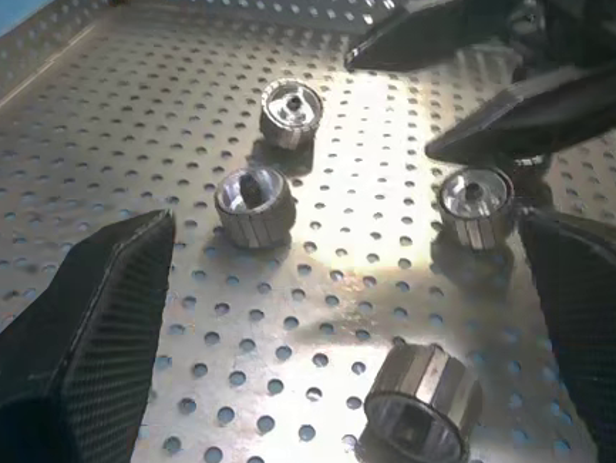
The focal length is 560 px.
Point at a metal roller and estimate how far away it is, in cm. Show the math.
Position in the image: (423, 403)
Endpoints: (376, 378), (472, 426)
Apparent size = √((472 - 376)² + (426 - 378)²) = 107 px
True size ≈ 3.4 cm
Depth = focal length · true size / apparent size = 560 · 3.4 / 107 = 17.8 cm
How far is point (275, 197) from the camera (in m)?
0.27
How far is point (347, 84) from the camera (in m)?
0.40
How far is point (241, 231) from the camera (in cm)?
27.0
